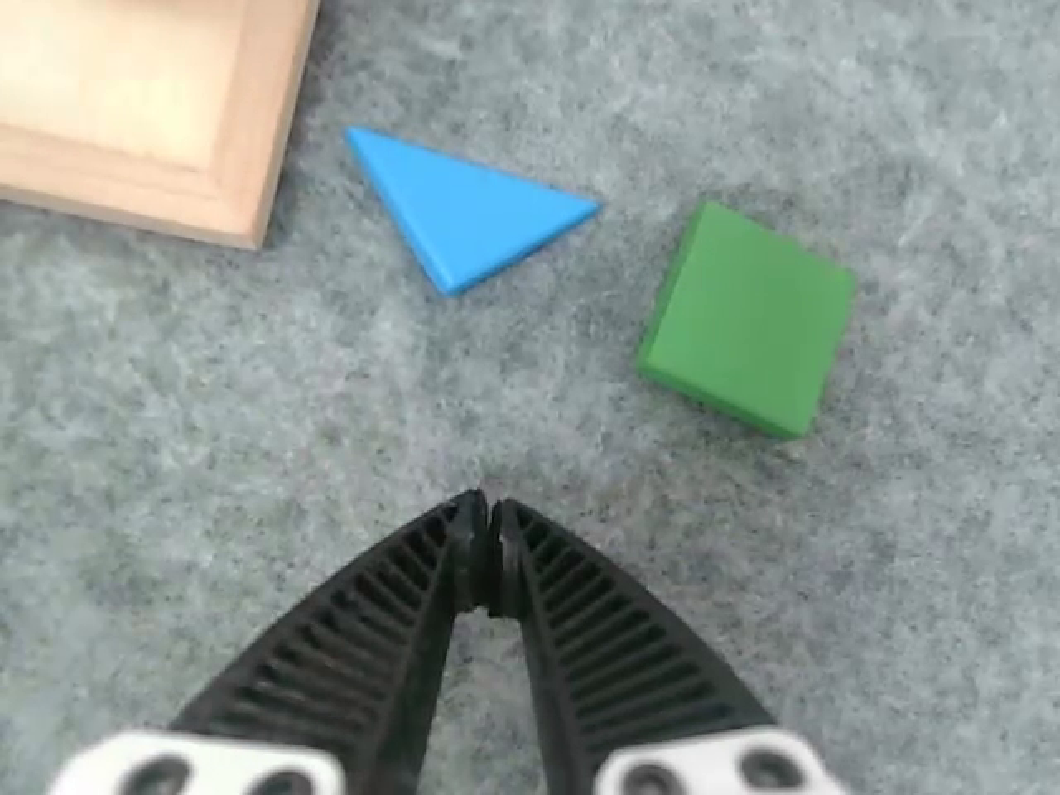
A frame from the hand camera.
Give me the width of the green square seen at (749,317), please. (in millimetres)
Approx. 36 mm.
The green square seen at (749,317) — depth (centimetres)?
Approx. 14.3 cm.
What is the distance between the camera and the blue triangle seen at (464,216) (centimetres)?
Approx. 13.5 cm.
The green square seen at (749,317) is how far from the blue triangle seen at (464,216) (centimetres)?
Approx. 5.7 cm.
